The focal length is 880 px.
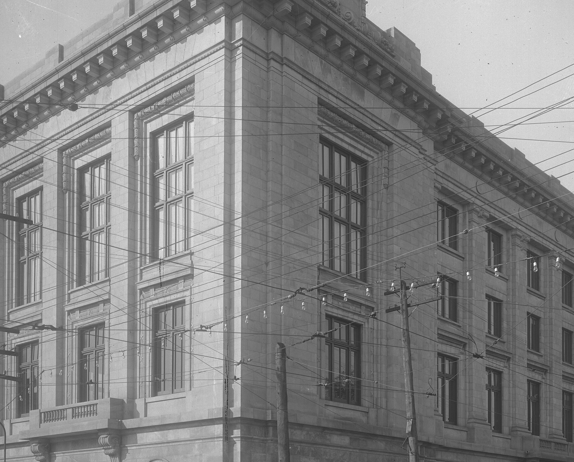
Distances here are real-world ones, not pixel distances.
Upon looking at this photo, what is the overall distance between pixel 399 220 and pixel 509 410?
14.3 meters

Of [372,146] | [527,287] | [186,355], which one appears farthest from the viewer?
[527,287]

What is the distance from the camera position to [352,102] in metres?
35.3

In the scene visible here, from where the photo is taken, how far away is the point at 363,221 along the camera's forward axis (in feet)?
118

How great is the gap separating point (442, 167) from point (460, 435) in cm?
1251

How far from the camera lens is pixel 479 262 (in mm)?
43305

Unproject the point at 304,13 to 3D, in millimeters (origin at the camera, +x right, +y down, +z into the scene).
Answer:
(651, -7932, 32444)

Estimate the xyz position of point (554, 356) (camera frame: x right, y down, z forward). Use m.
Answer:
(15.10, 7.09, 49.20)

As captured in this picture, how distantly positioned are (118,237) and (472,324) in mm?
17842

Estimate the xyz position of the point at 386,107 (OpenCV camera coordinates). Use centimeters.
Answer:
(420, -517, 3709)

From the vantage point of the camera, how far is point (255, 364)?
1160 inches

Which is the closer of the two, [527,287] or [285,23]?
[285,23]

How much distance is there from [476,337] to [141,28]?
70.7 ft

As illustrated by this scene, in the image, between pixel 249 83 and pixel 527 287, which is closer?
pixel 249 83

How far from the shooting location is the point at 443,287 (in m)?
40.7

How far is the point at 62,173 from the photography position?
123 feet

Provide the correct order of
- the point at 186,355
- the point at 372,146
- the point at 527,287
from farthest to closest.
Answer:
the point at 527,287
the point at 372,146
the point at 186,355

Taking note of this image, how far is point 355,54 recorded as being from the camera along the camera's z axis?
35005 mm

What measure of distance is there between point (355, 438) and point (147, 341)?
8546mm

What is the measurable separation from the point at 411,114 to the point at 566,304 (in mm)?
19613

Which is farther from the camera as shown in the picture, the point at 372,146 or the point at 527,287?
the point at 527,287

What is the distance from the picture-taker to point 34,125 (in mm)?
39050

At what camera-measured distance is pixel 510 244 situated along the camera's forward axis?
46134 mm
